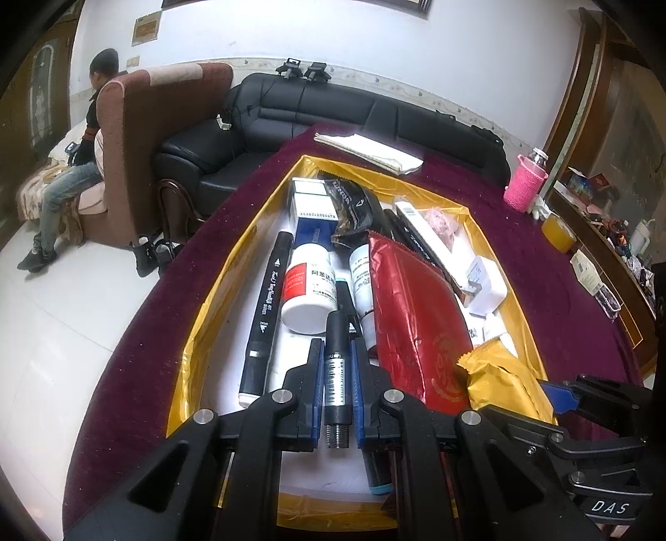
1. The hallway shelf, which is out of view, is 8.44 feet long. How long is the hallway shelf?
8.44 feet
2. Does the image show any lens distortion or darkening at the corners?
Yes, the view has a wide-angle curve to it and the corners are dark.
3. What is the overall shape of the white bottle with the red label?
Roughly cylindrical
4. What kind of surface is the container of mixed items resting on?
It rests on a table covered with a dark purple cloth.
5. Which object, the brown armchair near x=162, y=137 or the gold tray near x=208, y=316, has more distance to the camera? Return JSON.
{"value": "brown armchair"}
